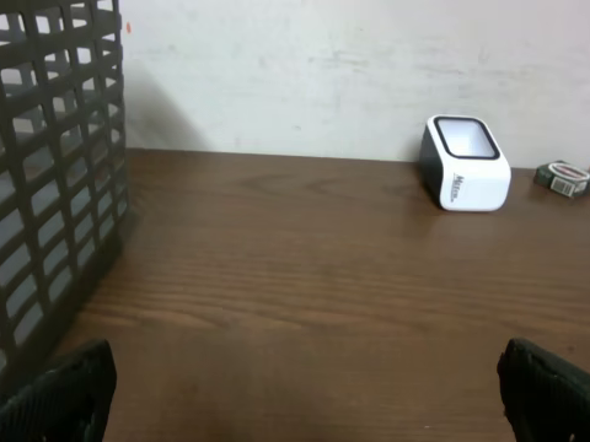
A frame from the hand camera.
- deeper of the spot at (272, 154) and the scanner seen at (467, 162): the spot at (272, 154)
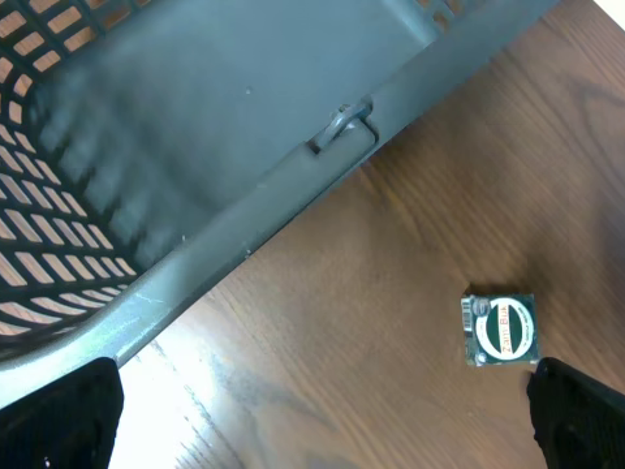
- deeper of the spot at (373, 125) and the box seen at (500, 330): the box seen at (500, 330)
